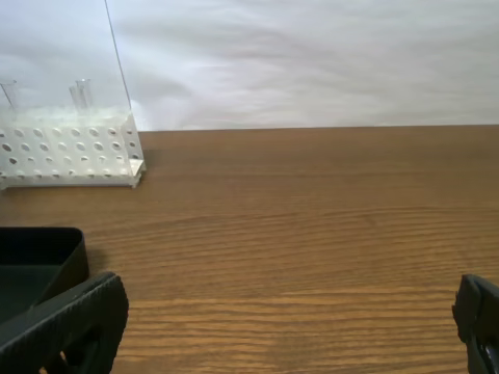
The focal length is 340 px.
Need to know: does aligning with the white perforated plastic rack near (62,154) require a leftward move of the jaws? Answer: Yes.
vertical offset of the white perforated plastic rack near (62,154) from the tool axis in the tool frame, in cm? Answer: The TCP, moving up or down in the tool frame to center on the white perforated plastic rack near (62,154), needs to go 9.0 cm down.
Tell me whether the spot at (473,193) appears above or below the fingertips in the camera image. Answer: The spot at (473,193) appears above the fingertips in the camera image.
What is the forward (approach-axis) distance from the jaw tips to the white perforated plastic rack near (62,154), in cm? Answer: Along the gripper's pointing direction, the white perforated plastic rack near (62,154) lies ahead of the fingertips by 32.3 cm.
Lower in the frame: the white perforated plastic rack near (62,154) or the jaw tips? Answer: The jaw tips are lower in the frame.
